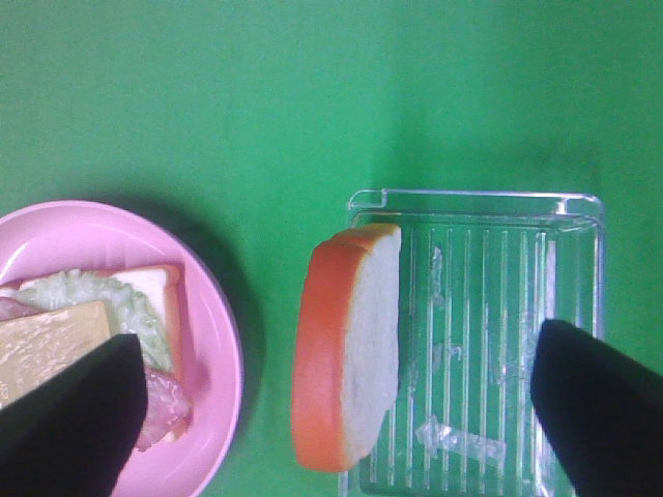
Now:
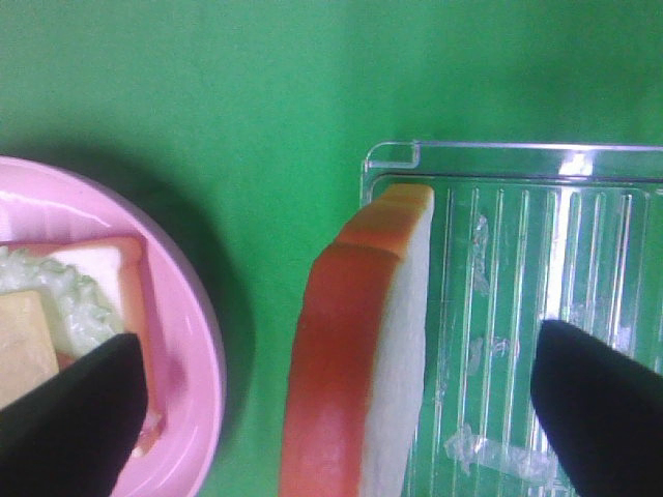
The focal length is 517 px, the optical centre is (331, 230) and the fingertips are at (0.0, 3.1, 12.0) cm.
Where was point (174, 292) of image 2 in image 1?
[204, 307]
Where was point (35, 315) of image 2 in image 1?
[100, 321]
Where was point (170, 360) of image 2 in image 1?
[197, 364]
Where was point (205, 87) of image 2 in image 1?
[233, 154]
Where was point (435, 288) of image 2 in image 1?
[404, 304]
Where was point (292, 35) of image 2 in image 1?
[297, 118]
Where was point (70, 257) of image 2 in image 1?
[128, 277]
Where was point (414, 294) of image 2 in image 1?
[383, 289]
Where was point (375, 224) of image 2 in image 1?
[352, 234]
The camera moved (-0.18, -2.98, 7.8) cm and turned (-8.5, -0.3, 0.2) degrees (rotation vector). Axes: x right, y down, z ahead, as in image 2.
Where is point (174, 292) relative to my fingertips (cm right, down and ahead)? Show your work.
Same point in image 1: (204, 307)
Lens distortion: small
Corrected for the turn = (204, 307) rotated by (8.5, 0.3, -0.2) degrees = (208, 230)
Parallax in y = 230 - 292 = -62 px
Pixels from centre = 230 - 230 = 0 px
Depth = (focal length · move down - pixels from centre · move ahead) / parallax = (517 · (-2.98) - 0 · 7.8) / (-62) = (-1540.66 - 0) / (-62) = -1540.66 / (-62) = 24.8 cm
Right of the camera = (x - centre x) · depth / focal length = (174 - 331) · 24.8 / 517 = -7.5 cm
Down from the camera = (y - centre y) · depth / focal length = (292 - 230) · 24.8 / 517 = 3.0 cm
From the fingertips = (right, down, depth) - fingertips = (-7.5, 3.0, 24.8) - (0.0, 3.1, 12.0) = (-7.5, -0.1, 12.8) cm
Between the fingers? no
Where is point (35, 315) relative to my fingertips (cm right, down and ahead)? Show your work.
Same point in image 1: (100, 321)
Lens distortion: small
Corrected for the turn = (100, 321) rotated by (8.5, 0.3, -0.2) degrees = (107, 244)
Parallax in x = 107 - 35 = 72 px
Pixels from centre = 107 - 331 = -224 px
Depth = (focal length · move right - pixels from centre · move ahead) / parallax = (517 · (-0.18) - (-224) · 7.8) / 72 = (-93.06 - (-1747.2)) / 72 = 1654.14 / 72 = 23.0 cm
Right of the camera ≈ -13.0 cm
Down from the camera ≈ 3.7 cm
From the fingertips = (right, down, depth) - fingertips = (-13.0, 3.7, 23.0) - (0.0, 3.1, 12.0) = (-13.0, 0.6, 11.0) cm
Between the fingers? no
